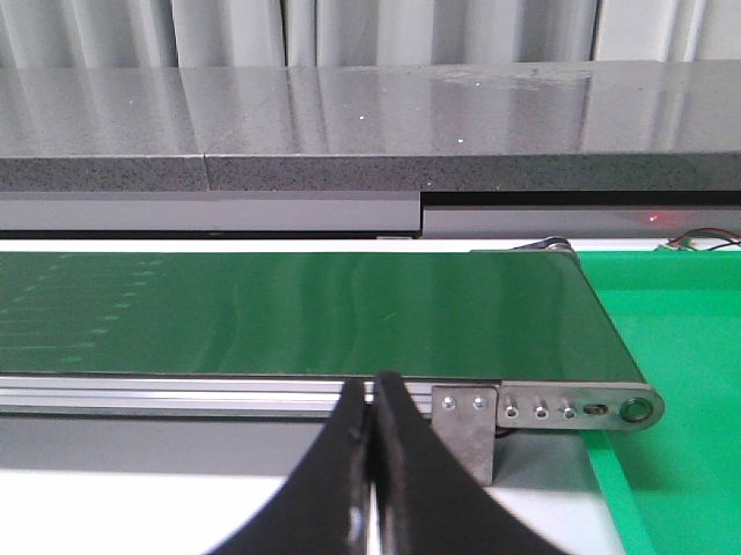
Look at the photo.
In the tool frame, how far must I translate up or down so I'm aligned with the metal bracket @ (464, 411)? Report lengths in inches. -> Down: 4.2 inches.
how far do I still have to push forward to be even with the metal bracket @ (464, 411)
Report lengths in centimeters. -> About 15.5 centimeters.
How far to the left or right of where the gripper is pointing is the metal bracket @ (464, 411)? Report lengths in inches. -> Right: 1.9 inches.
